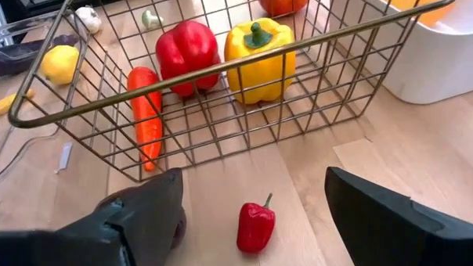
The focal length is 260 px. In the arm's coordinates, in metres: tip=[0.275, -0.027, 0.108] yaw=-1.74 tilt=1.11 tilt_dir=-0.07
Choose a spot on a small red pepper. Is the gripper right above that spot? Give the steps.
Small red pepper: pixel (254, 225)
Spot straight below the gripper: (271, 263)
Gap right in the image ≈ -0.007 m
Gap up in the image ≈ 0.019 m
Image right, in the arm's axes = (cos(yaw), sin(yaw)) = (cos(-1.74), sin(-1.74)) = (-0.168, -0.986)
Image up, in the arm's axes = (-sin(yaw), cos(yaw)) = (0.986, -0.168)
Move = gap right × image right + gap up × image up = -0.007 × (-0.168, -0.986) + 0.019 × (0.986, -0.168) = (0.020, 0.004) m
New position = tip + move = (0.275, -0.027) + (0.020, 0.004) = (0.295, -0.023) m
Distance to move = √(0.020² + 0.004²) = 0.02040 m
Lined up (within 0.02 m)? 0.02040 ≥ 0.02, so no
